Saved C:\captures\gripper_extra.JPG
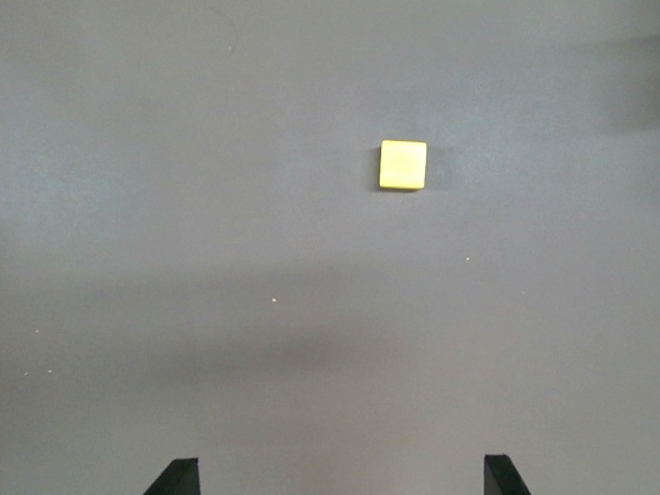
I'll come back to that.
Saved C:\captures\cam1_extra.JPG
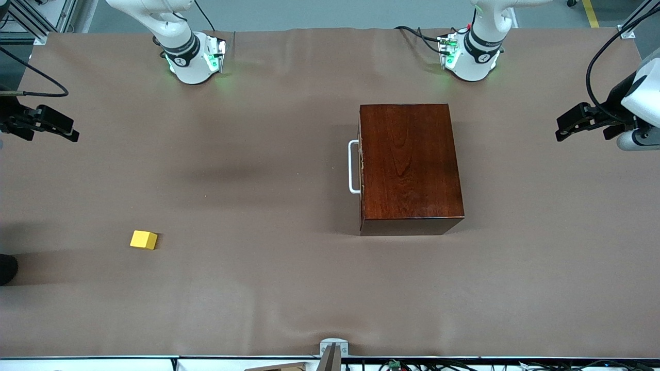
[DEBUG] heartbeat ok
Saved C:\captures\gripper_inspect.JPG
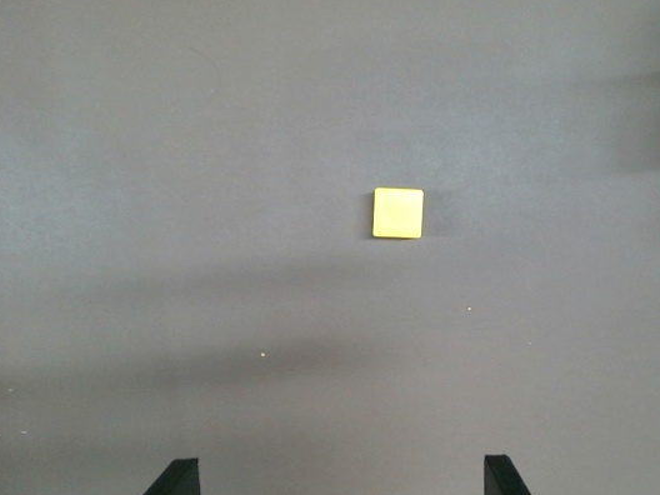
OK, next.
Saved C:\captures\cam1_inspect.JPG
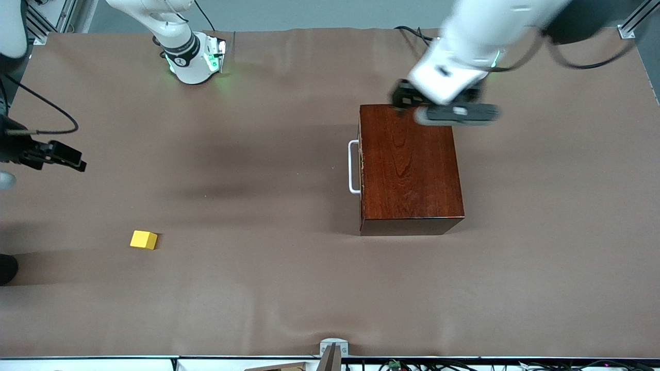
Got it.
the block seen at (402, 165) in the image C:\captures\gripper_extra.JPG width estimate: 5.6 cm
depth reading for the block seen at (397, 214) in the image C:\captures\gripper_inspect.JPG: 50.1 cm
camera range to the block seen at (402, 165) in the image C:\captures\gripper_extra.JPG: 53.8 cm
